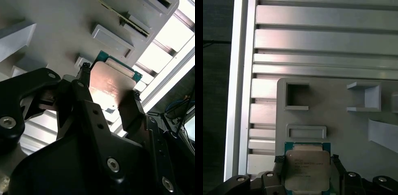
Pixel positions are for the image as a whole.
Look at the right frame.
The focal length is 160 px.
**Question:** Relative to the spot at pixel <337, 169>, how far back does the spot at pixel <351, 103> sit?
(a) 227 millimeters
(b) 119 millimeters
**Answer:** (b)

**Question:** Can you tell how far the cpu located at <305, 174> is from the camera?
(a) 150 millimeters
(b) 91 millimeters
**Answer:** (a)

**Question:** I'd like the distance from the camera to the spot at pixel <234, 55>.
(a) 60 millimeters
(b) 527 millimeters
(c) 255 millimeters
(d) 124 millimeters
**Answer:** (c)

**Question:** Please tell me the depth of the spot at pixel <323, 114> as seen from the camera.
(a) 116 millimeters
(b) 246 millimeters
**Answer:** (b)

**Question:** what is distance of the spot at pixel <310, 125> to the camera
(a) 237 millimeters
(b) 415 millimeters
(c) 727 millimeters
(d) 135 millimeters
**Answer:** (a)

